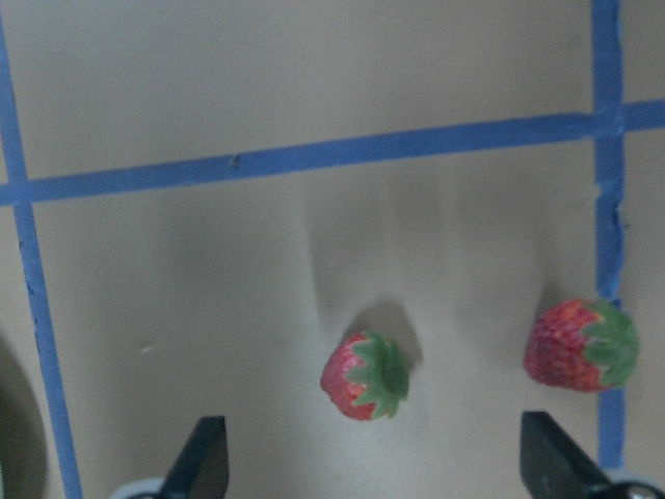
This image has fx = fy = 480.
1. fingertips—the strawberry at 583,347 distance?
7.2 centimetres
